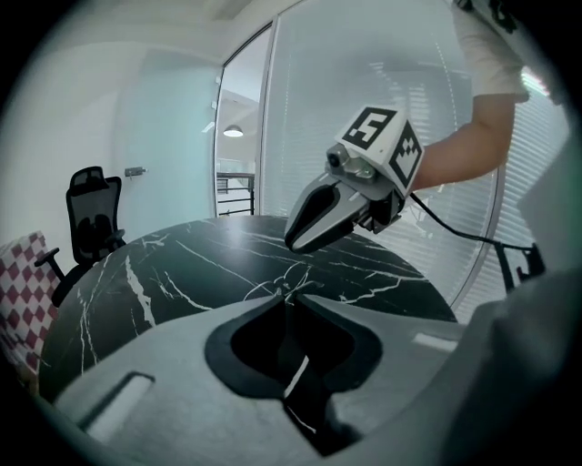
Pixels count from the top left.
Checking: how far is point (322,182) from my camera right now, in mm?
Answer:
~184 mm
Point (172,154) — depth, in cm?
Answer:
~101.1 cm
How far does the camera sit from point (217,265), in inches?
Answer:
~10.2 in
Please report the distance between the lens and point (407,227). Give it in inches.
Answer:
~16.8 in
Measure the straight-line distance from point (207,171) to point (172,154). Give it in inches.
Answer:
~16.8 in
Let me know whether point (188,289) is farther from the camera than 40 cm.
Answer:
no
